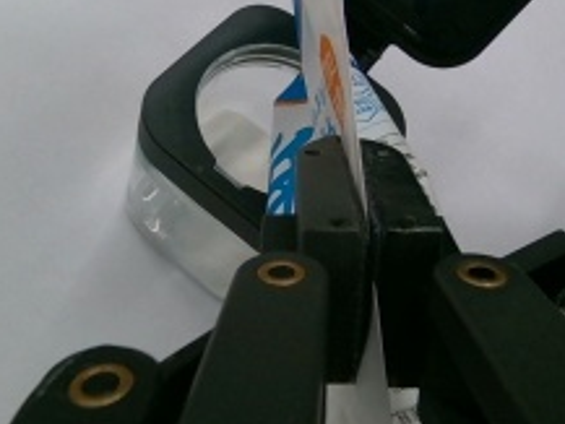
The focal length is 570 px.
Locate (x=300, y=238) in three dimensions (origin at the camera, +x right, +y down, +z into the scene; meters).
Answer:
(0.003, 0.004, 0.083)

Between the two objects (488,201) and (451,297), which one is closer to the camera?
(451,297)

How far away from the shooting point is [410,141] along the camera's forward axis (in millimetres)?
295

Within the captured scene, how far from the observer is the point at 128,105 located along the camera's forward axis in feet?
0.834

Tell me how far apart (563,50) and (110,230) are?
0.309 m

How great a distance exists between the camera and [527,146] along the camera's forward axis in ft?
1.051

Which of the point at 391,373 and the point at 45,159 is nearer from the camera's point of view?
the point at 391,373

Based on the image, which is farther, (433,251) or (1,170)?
(1,170)

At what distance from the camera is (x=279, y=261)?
0.077 metres

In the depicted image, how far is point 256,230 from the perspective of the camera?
0.163 meters

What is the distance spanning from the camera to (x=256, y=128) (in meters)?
0.268

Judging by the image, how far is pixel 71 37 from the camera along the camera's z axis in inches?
10.15

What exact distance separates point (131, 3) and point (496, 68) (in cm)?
21.4

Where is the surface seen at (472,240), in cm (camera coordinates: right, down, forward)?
(9.5, 1.4, 28.4)

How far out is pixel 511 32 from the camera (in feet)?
1.161

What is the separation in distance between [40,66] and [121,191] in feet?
0.227

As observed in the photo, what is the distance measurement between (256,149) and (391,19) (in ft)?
0.315

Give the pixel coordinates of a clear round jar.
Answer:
(220, 144)
